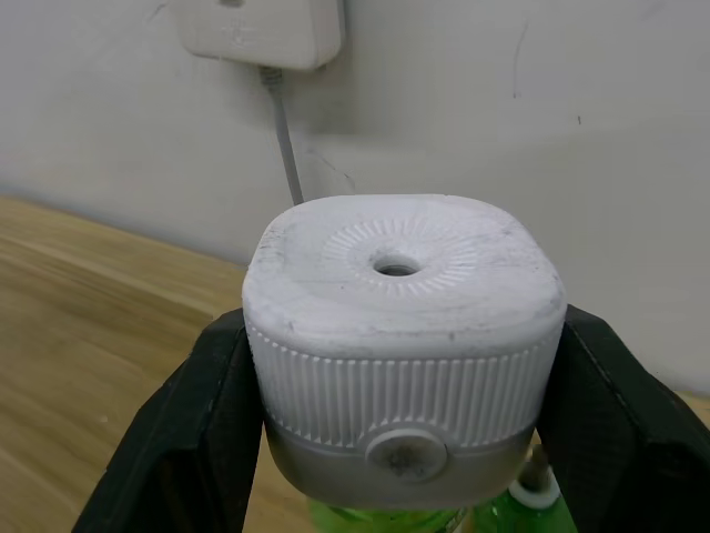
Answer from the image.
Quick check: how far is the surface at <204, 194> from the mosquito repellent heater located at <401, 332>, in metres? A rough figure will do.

0.31 metres

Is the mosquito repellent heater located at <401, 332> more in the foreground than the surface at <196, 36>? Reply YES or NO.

YES.

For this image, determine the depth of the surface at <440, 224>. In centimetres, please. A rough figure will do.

The surface at <440, 224> sits about 9 centimetres away.

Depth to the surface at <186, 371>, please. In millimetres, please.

I'd say 71 millimetres.

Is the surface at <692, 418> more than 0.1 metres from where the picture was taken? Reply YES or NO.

NO.

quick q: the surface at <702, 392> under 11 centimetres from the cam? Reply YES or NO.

NO.

